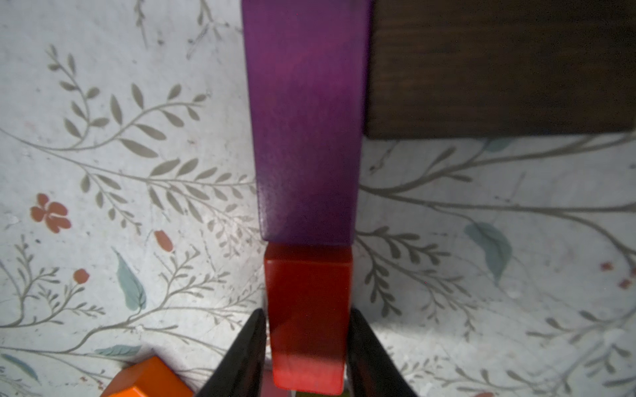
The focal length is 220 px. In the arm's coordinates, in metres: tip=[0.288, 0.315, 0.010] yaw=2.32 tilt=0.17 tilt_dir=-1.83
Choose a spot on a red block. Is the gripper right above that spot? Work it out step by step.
Red block: at (308, 272)
Going straight down, the gripper lands at: (310, 321)
Gap right in the image ≈ 0.001 m
Gap up in the image ≈ 0.033 m
Image right, in the arm's axes = (cos(yaw), sin(yaw)) = (cos(2.32), sin(2.32)) = (-0.681, 0.732)
Image up, in the arm's axes = (-sin(yaw), cos(yaw)) = (-0.732, -0.681)
Move = gap right * image right + gap up * image up = 0.001 * (-0.681, 0.732) + 0.033 * (-0.732, -0.681) = (-0.025, -0.022) m
New position = tip + move = (0.288, 0.315) + (-0.025, -0.022) = (0.263, 0.293) m
Length of the move = sqrt((-0.025)^2 + (-0.022)^2) = 0.033 m
Lined up (within 0.02 m)? 0.033 >= 0.02, so no
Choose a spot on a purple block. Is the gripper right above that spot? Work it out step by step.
Purple block: at (305, 37)
Going straight down, the gripper lands at: (310, 321)
Gap right in the image ≈ 0.000 m
Gap up in the image ≈ 0.093 m
Image right, in the arm's axes = (cos(yaw), sin(yaw)) = (cos(2.32), sin(2.32)) = (-0.681, 0.732)
Image up, in the arm's axes = (-sin(yaw), cos(yaw)) = (-0.732, -0.681)
Move = gap right * image right + gap up * image up = 0.000 * (-0.681, 0.732) + 0.093 * (-0.732, -0.681) = (-0.068, -0.063) m
New position = tip + move = (0.288, 0.315) + (-0.068, -0.063) = (0.220, 0.252) m
Length of the move = sqrt((-0.068)^2 + (-0.063)^2) = 0.093 m
Lined up (within 0.02 m)? 0.093 >= 0.02, so no
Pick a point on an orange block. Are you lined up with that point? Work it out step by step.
Orange block: at (146, 379)
Going straight down, the gripper lands at: (310, 321)
Gap right in the image ≈ -0.078 m
Gap up in the image ≈ -0.035 m
Image right, in the arm's axes = (cos(yaw), sin(yaw)) = (cos(2.32), sin(2.32)) = (-0.681, 0.732)
Image up, in the arm's axes = (-sin(yaw), cos(yaw)) = (-0.732, -0.681)
Move = gap right * image right + gap up * image up = -0.078 * (-0.681, 0.732) + (-0.035) * (-0.732, -0.681) = (0.079, -0.033) m
New position = tip + move = (0.288, 0.315) + (0.079, -0.033) = (0.367, 0.282) m
Length of the move = sqrt(0.079^2 + (-0.033)^2) = 0.086 m
Lined up (within 0.02 m)? 0.086 >= 0.02, so no
